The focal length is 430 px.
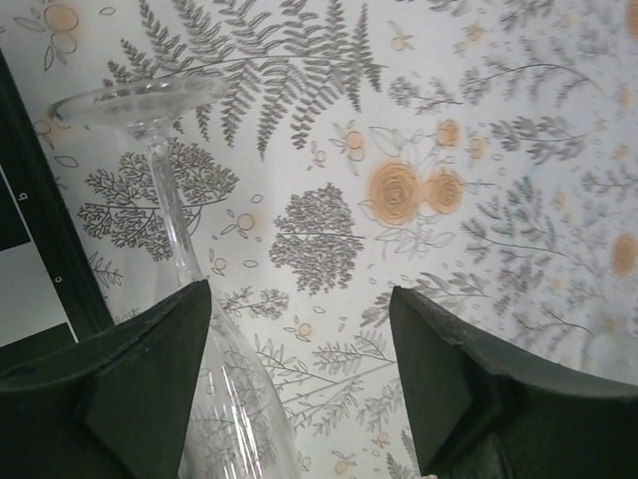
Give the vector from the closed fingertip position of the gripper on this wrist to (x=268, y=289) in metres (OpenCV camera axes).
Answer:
(-0.021, 0.008, 0.088)

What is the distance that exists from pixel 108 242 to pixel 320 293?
0.387ft

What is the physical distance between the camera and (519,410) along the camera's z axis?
0.202 ft

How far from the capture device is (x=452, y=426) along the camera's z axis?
0.089 m

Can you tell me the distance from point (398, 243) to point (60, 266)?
18.8 cm

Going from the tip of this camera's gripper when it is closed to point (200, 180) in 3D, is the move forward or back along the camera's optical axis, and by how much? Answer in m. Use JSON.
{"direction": "forward", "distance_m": 0.066}

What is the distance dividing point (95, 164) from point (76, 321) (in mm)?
71

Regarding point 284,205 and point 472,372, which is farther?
point 284,205

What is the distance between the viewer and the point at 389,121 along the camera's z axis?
0.866ft

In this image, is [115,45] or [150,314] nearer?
[150,314]

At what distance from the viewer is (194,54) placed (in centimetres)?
20.8

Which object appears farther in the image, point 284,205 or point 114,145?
point 284,205

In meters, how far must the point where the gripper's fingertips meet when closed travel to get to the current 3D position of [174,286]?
0.093

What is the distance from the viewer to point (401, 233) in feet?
0.905

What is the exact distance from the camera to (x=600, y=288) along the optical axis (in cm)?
38.2

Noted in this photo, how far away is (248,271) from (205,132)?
0.076 m

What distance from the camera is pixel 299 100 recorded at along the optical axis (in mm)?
236

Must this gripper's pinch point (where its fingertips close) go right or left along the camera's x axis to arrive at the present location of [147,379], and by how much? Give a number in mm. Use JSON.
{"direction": "left", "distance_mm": 30}

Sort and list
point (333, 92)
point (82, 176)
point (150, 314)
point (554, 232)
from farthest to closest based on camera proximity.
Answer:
point (554, 232) → point (333, 92) → point (82, 176) → point (150, 314)

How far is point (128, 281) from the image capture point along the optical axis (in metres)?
0.203

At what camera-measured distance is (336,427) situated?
0.266 m

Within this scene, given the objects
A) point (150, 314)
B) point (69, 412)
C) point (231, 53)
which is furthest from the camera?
point (231, 53)

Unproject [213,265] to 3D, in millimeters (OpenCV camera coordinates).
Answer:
(-55, 14, 222)

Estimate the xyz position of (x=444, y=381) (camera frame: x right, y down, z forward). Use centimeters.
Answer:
(2.7, 3.1, 9.4)

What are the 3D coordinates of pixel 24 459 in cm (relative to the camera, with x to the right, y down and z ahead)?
(-3.9, 2.9, 5.4)

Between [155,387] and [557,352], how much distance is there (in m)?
0.362

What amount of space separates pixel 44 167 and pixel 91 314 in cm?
6.3
